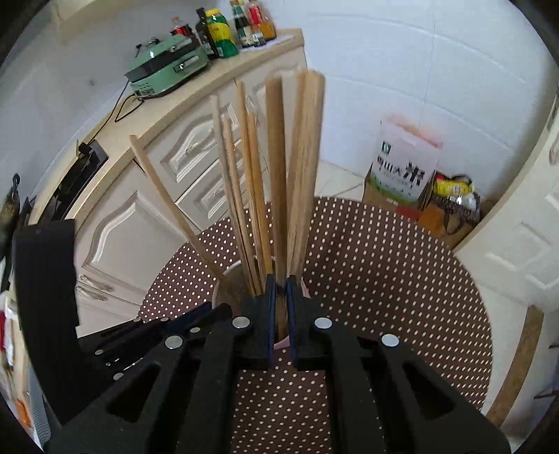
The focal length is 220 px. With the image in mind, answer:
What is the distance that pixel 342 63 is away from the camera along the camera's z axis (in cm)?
65.0

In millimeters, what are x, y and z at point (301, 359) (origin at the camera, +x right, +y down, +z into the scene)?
(8, 45, 64)

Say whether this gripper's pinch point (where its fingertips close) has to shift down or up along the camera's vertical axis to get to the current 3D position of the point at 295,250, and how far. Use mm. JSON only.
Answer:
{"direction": "up", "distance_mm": 23}

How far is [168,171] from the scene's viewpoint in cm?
55.5

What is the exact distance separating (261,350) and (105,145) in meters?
0.783

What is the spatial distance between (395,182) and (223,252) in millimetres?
778

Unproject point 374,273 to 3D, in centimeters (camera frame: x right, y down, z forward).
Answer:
(12.0, 5.7, 24.7)

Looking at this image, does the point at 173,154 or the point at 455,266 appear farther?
the point at 173,154

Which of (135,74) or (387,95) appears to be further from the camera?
(387,95)

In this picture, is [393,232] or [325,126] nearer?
[393,232]

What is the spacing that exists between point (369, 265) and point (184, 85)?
742 mm

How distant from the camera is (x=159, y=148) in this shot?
1.622 feet

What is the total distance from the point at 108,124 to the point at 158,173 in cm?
50.7

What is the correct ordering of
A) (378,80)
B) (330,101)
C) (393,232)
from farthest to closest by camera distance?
(330,101) > (378,80) > (393,232)

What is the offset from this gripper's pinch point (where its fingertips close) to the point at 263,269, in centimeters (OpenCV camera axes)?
(-1.4, -0.5, 3.9)

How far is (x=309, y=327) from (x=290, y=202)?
7.1cm

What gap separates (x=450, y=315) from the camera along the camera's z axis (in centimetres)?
19.2

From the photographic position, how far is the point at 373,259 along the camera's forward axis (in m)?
0.257

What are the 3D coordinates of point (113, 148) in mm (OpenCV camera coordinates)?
(-488, -236, 458)

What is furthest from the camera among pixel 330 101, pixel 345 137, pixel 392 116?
pixel 345 137

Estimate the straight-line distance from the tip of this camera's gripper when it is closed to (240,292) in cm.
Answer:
6.7

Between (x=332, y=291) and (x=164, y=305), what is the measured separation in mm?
251

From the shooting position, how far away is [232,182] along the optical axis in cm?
14.3

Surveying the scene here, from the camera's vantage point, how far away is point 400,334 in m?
0.203

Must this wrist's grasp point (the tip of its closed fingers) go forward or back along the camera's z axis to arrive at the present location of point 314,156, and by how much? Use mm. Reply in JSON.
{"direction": "back", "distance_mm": 25}

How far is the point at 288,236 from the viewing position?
131 millimetres

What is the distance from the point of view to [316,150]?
0.103 meters
